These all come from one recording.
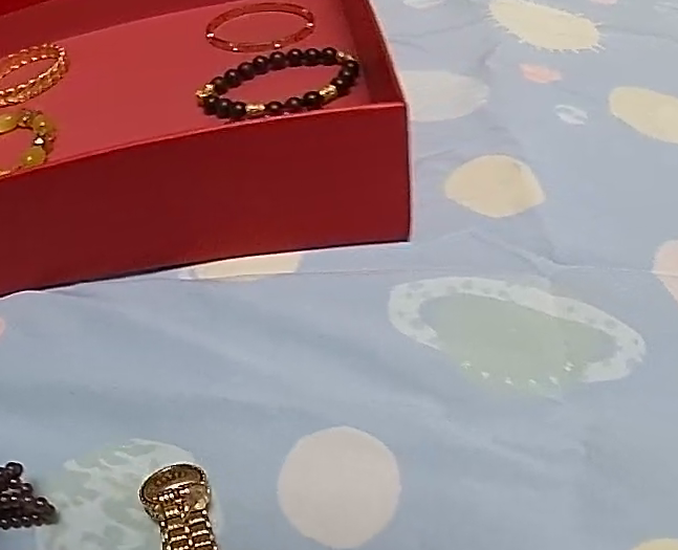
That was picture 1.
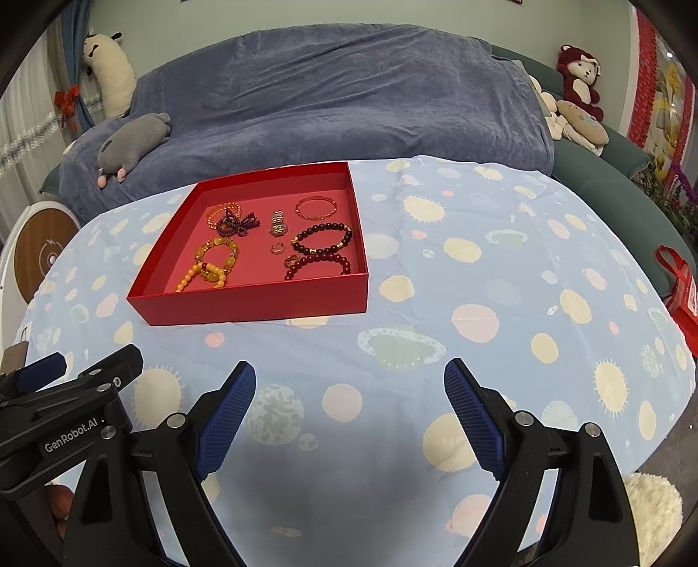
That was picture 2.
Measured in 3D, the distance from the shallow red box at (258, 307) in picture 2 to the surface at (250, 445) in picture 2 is 12 centimetres.
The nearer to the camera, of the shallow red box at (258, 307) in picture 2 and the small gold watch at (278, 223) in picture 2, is the shallow red box.
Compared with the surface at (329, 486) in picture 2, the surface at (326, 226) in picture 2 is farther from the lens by 18 centimetres.
